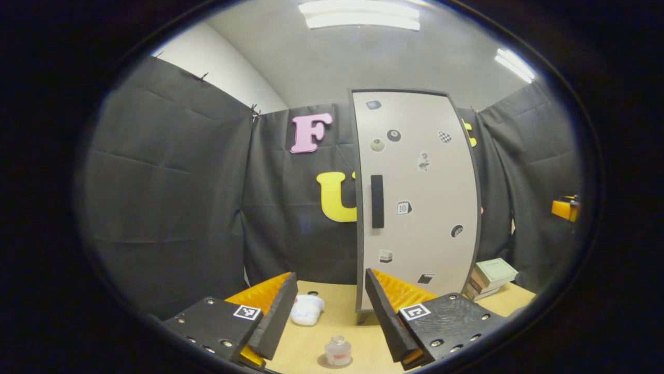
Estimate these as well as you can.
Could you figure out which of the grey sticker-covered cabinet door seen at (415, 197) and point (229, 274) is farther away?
point (229, 274)

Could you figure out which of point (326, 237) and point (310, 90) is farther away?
point (310, 90)

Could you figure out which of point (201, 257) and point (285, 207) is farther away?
point (285, 207)

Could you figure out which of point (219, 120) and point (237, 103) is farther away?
point (237, 103)

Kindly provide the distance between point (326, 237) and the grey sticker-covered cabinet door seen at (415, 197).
0.631 metres

